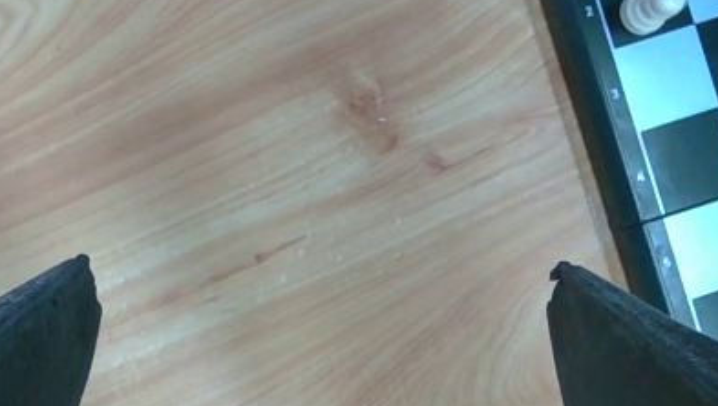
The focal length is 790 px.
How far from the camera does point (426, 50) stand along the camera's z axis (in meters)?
0.30

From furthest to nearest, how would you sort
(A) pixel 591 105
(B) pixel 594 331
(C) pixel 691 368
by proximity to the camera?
(A) pixel 591 105 > (B) pixel 594 331 > (C) pixel 691 368

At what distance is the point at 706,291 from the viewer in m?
0.30

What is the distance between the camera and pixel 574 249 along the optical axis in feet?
1.01

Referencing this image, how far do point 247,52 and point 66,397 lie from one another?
19.0 cm

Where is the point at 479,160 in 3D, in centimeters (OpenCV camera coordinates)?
(4.6, -1.7, 30.5)

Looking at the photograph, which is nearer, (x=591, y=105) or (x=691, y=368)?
(x=691, y=368)

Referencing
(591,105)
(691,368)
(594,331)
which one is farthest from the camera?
(591,105)

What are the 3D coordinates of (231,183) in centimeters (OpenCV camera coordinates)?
(-4.9, -0.7, 29.9)

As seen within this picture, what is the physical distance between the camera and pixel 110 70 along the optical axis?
0.29 meters

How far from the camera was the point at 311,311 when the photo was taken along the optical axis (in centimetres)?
30.3

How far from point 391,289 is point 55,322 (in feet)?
0.63

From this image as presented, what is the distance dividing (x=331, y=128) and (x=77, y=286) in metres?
0.18

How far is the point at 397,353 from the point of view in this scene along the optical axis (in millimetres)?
305

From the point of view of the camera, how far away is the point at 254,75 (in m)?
0.30

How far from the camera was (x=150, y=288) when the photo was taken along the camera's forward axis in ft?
0.98

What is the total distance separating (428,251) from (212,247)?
0.08m

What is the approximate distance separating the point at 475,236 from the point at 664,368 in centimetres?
20.5

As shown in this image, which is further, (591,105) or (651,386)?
(591,105)

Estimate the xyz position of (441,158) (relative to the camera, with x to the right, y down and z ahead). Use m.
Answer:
(0.031, -0.017, 0.304)

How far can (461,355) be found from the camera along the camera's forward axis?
1.007 ft

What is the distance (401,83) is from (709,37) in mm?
115

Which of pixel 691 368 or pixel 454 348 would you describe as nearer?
pixel 691 368
